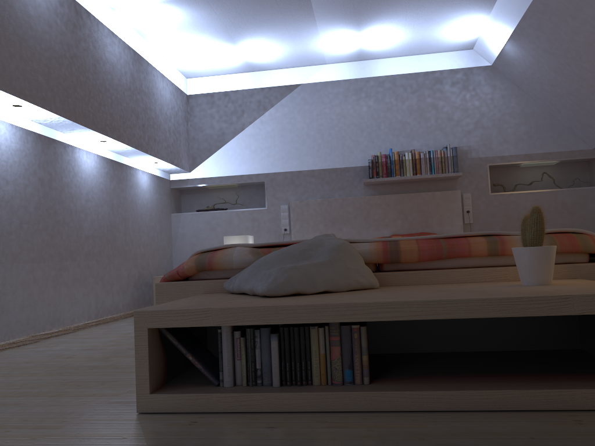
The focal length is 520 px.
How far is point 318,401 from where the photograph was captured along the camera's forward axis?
1461 millimetres

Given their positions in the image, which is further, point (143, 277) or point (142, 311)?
point (143, 277)

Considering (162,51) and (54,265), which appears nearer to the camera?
(54,265)

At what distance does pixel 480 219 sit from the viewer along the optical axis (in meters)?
4.96

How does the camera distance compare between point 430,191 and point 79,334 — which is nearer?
point 79,334

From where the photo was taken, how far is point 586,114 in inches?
174

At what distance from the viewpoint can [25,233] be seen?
10.2ft

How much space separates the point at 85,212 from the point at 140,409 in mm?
2584

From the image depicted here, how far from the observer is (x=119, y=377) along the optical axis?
80.3 inches

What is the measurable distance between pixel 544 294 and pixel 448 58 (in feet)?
13.7

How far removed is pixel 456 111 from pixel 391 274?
11.3ft

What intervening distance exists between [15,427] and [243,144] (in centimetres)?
413

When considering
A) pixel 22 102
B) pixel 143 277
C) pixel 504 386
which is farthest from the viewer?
pixel 143 277

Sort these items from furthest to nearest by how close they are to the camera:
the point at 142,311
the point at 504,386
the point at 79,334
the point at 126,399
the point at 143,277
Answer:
1. the point at 143,277
2. the point at 79,334
3. the point at 126,399
4. the point at 142,311
5. the point at 504,386

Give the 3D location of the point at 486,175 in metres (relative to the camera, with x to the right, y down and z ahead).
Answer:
(1.82, -0.46, 4.97)

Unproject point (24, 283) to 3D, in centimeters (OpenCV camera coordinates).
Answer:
(-163, 36, 308)

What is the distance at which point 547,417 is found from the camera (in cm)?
133

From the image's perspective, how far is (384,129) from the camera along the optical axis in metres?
5.14

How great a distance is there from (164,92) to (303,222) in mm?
1807

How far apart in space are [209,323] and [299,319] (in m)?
0.27

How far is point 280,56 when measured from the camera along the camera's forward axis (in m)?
5.00

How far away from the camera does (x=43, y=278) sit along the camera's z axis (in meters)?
3.26

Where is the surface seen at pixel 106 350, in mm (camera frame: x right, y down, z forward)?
(-1005, 670, 2706)
